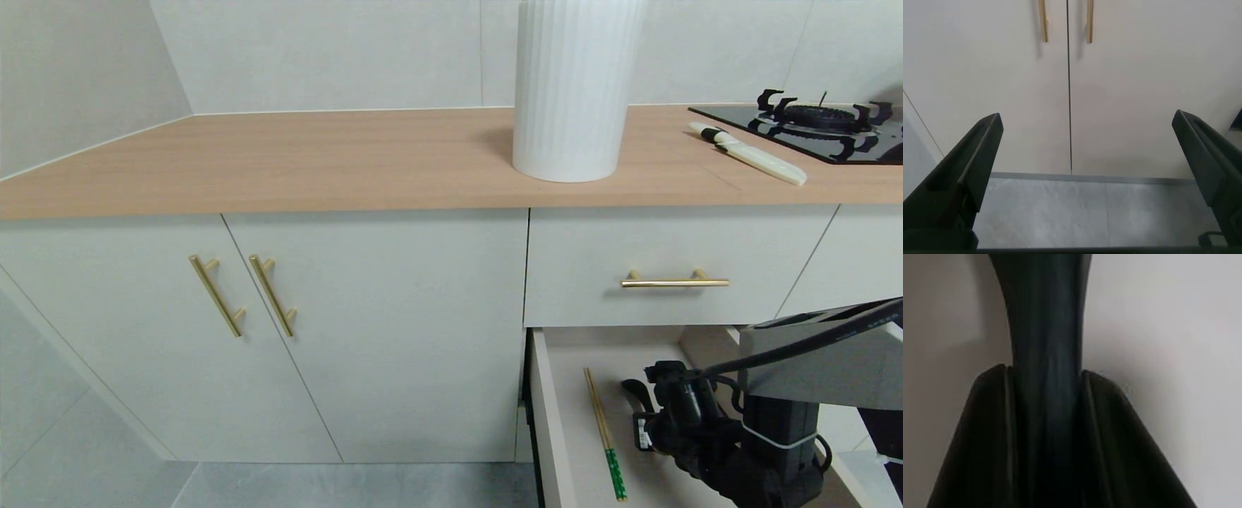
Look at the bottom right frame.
Estimate the camera's range to the point at (921,324). Measure in mm. Just the number. Answer: 148
What is the distance between the camera and the point at (912,271) (mm)? Just the number. Answer: 149
What is the distance between the point at (1141,364) and the point at (1212,280), measured point to point (mm)? Just the number. Answer: 36
How far away does the point at (946,280) sit from the point where this was shot (mm)? Just the number. Answer: 149
Tell me how far it is between the point at (1235,365) and the point at (921,324). Measure in mm. Just the number. Answer: 99
Please report the distance between the lens and the point at (1235,365). Measure in mm. Just the number. Answer: 163
